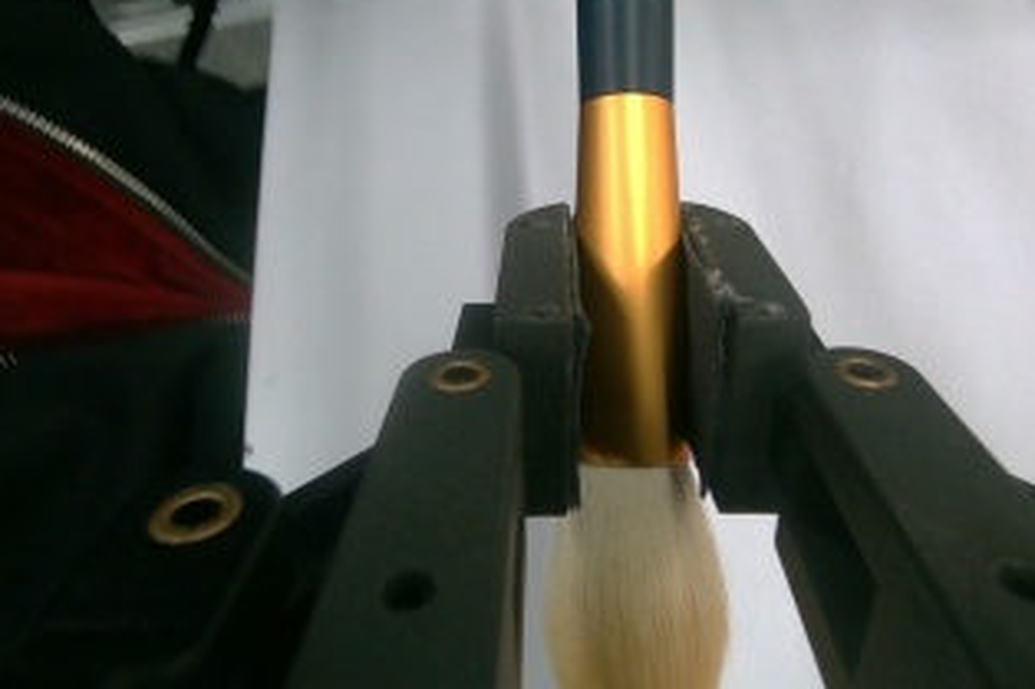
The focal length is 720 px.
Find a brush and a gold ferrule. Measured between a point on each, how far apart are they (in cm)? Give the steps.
Brush: pixel (637, 611), depth ~ 7.3 cm
Gold ferrule: pixel (627, 179), depth ~ 8.6 cm
Gap across the image ~ 4.6 cm
Depth gap = 8.6 - 7.3 = 1.3 cm
Straight-line distance = sqrt(gap across the image**2 + depth gap**2) = sqrt(4.6**2 + 1.3**2) = 4.8 cm
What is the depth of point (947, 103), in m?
0.217
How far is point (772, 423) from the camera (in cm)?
7.6
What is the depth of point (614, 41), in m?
0.088
